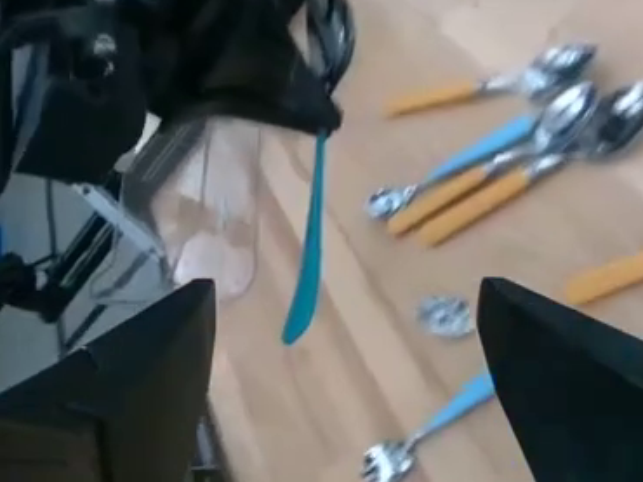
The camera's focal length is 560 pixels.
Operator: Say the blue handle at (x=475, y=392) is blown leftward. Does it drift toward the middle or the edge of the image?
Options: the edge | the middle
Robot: the middle
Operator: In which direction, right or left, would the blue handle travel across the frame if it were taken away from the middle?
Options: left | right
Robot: right
